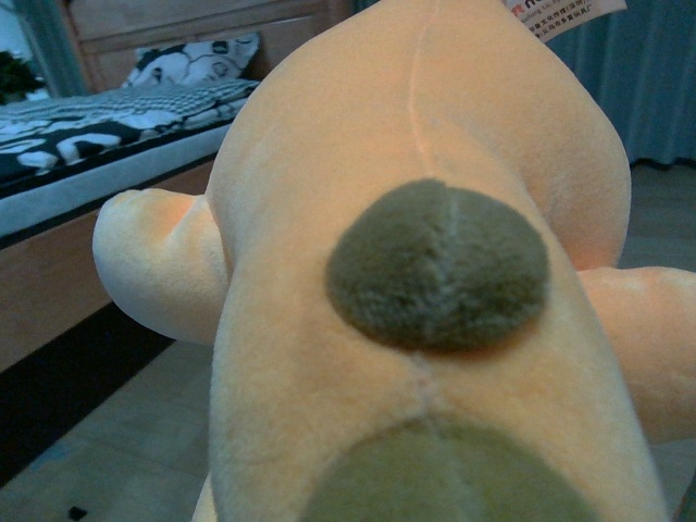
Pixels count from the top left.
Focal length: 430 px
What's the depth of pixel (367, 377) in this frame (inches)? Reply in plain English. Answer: Pixel (367, 377) sits 2.8 in from the camera.
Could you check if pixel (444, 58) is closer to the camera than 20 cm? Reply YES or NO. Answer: YES
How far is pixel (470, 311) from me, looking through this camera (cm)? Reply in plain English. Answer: Measured from the camera, pixel (470, 311) is 7.2 cm away.
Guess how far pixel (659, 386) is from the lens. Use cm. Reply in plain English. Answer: The camera is separated from pixel (659, 386) by 9.0 cm.
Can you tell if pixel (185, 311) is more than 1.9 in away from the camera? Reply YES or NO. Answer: YES
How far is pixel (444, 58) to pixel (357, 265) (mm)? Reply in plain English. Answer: Straight-line distance, pixel (444, 58) to pixel (357, 265): 52 mm.
